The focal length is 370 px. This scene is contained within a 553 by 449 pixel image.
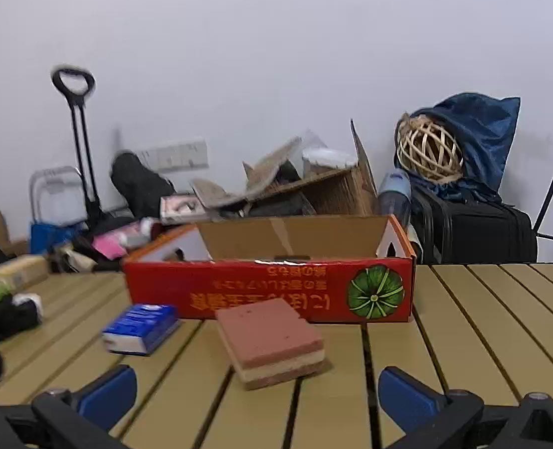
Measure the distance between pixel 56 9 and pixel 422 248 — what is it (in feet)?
5.12

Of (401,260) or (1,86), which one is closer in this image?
(401,260)

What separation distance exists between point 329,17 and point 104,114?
0.83 meters

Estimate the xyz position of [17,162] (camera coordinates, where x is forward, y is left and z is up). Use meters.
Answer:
(1.266, 1.069, 0.306)

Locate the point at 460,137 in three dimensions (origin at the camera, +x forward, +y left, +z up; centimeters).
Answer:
(86.4, -47.6, 24.0)

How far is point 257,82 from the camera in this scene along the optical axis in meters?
1.11

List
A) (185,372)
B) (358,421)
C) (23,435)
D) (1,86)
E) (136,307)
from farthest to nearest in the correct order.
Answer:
1. (1,86)
2. (136,307)
3. (185,372)
4. (358,421)
5. (23,435)

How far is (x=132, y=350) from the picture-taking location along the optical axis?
0.34 meters

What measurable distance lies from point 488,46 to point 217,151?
3.199 ft

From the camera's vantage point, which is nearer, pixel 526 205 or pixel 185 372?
pixel 185 372

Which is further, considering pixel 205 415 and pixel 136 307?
pixel 136 307

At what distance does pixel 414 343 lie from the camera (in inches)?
12.73

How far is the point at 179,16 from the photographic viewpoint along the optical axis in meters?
1.09

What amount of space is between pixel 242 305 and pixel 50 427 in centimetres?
30.5

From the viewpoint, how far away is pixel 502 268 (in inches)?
19.80

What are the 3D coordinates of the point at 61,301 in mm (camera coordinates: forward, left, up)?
(513, 345, -113)

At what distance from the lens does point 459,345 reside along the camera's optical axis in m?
0.31

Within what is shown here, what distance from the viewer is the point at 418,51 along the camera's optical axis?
1018 millimetres

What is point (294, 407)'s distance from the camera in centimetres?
25.2

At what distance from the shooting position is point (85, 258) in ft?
2.54

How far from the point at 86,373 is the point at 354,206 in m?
0.58

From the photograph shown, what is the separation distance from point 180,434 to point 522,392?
26.7cm

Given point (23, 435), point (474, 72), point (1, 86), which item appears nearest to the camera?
point (23, 435)
